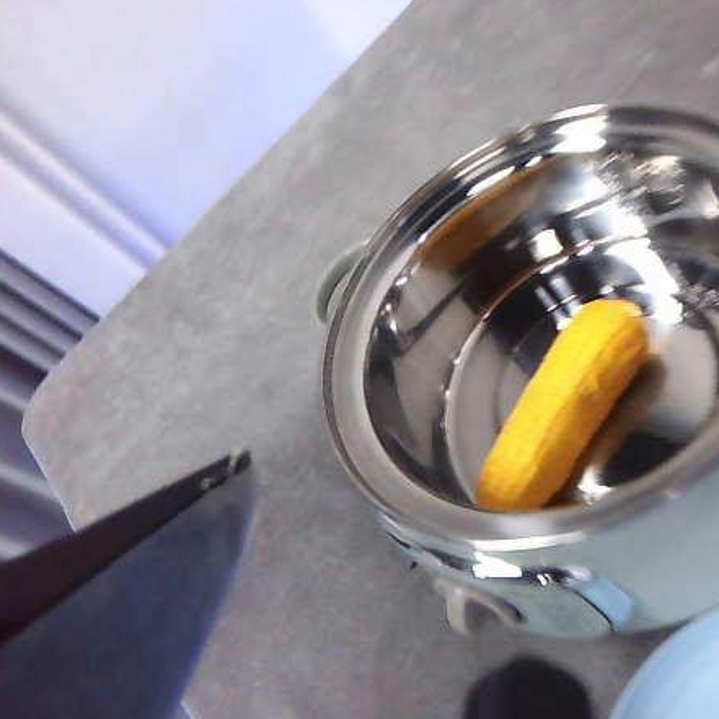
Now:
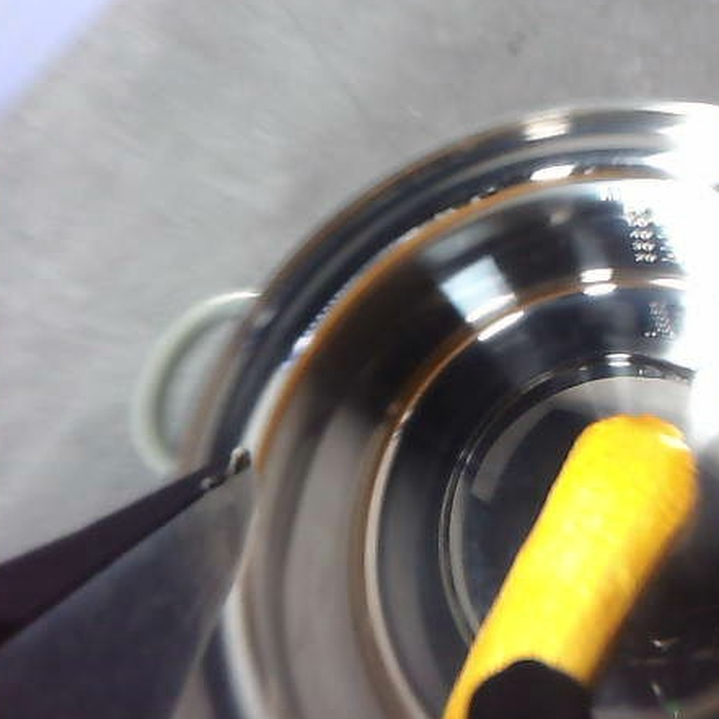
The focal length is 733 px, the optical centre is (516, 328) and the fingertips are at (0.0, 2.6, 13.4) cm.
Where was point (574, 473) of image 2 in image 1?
[566, 331]
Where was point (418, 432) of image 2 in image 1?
[493, 327]
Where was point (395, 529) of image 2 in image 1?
[474, 382]
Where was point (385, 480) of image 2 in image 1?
[470, 348]
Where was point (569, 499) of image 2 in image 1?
[562, 344]
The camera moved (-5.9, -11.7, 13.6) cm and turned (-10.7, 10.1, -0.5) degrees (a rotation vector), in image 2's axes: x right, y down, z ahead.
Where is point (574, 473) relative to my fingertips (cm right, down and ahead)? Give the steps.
In image 1: (566, 331)
Lens distortion: small
Without the rotation = (566, 331) rotated by (10.7, -10.1, 0.5) degrees = (436, 192)
Shift in y = 192 - 473 = -281 px
Pixels from centre = 192 - 328 = -136 px
Depth = (focal length * move down - pixels from centre * move ahead) / shift = (733 * (-11.7) - (-136) * 13.6) / (-281) = (-8576.1 - (-1849.6)) / (-281) = -6726.5 / (-281) = 23.9 cm
Right of the camera = (x - centre x) * depth / focal length = (574 - 516) * 23.9 / 733 = 1.9 cm
Down from the camera = (y - centre y) * depth / focal length = (473 - 328) * 23.9 / 733 = 4.7 cm
From the fingertips = (right, down, depth) - fingertips = (1.9, 4.7, 23.9) - (0.0, 2.6, 13.4) = (1.9, 2.1, 10.5) cm
Between the fingers? no
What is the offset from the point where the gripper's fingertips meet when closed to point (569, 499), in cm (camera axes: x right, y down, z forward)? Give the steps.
In image 1: (562, 344)
Lens distortion: small
Without the rotation = (562, 344) rotated by (10.7, -10.1, 0.5) degrees = (432, 205)
Shift in y = 205 - 499 = -294 px
Pixels from centre = 205 - 328 = -123 px
Depth = (focal length * move down - pixels from centre * move ahead) / shift = (733 * (-11.7) - (-123) * 13.6) / (-294) = (-8576.1 - (-1672.8)) / (-294) = -6903.3 / (-294) = 23.5 cm
Right of the camera = (x - centre x) * depth / focal length = (569 - 516) * 23.5 / 733 = 1.7 cm
Down from the camera = (y - centre y) * depth / focal length = (499 - 328) * 23.5 / 733 = 5.5 cm
From the fingertips = (right, down, depth) - fingertips = (1.7, 5.5, 23.5) - (0.0, 2.6, 13.4) = (1.7, 2.9, 10.1) cm
Between the fingers? no
